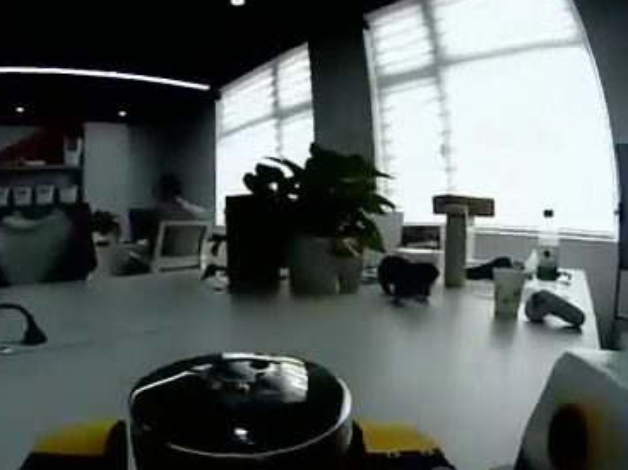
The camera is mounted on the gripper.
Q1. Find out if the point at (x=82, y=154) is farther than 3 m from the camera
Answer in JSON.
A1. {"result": true}

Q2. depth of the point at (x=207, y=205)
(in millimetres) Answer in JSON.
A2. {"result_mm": 4377}

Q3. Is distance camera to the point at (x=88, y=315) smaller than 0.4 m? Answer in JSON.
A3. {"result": false}

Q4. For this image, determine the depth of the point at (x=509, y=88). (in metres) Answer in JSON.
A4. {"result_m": 1.973}

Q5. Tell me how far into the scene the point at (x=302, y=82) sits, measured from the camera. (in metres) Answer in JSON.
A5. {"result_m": 3.231}

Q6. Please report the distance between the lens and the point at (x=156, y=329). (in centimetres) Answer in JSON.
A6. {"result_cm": 50.6}

